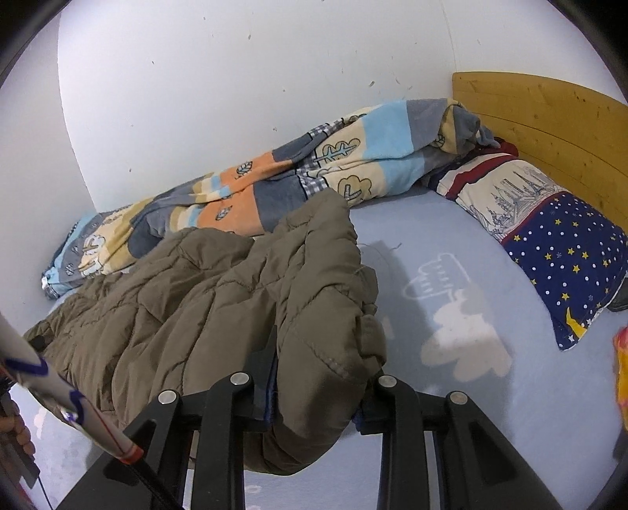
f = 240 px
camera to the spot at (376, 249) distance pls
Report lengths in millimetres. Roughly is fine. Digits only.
441
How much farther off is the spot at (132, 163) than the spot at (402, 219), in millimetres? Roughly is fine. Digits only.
338
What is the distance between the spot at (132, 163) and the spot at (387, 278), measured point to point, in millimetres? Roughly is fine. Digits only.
1209
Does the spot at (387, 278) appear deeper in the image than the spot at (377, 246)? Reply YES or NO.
NO
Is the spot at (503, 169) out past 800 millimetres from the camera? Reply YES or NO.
NO
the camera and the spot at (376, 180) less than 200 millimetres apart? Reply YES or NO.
NO
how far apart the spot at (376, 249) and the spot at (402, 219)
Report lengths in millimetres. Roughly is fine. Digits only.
130
